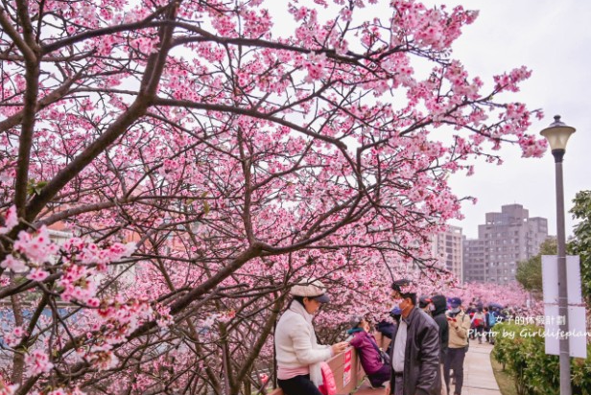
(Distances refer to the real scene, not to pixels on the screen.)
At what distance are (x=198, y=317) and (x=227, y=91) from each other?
4046mm

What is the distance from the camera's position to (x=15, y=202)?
2.26 meters

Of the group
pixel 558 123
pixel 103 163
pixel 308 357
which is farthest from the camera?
pixel 558 123

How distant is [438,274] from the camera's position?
467cm

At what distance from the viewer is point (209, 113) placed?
15.6ft

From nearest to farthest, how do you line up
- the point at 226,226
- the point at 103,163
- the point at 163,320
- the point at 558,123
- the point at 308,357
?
the point at 163,320, the point at 308,357, the point at 103,163, the point at 558,123, the point at 226,226

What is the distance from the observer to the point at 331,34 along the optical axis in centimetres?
288

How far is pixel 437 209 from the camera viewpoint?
460 cm

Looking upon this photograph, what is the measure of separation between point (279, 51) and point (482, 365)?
490 inches

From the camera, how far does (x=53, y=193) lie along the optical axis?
2.42 metres

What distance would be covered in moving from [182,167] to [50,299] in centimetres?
274

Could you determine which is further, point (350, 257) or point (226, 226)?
point (226, 226)

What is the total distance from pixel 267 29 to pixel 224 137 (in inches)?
54.8

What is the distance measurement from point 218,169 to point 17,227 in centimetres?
466

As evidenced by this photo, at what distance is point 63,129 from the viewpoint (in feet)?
18.1

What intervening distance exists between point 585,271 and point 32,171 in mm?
13634

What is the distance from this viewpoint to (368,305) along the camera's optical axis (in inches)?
415

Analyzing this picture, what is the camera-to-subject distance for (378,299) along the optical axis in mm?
9908

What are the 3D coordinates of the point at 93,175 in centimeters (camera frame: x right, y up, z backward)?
(-213, 23, -472)

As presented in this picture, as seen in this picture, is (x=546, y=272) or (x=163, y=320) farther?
(x=546, y=272)

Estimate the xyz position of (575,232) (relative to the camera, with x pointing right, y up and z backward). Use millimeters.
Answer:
(8536, -1070, -13593)

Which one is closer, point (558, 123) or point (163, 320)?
point (163, 320)

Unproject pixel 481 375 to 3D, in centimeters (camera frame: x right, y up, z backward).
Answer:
(482, -462, -1151)
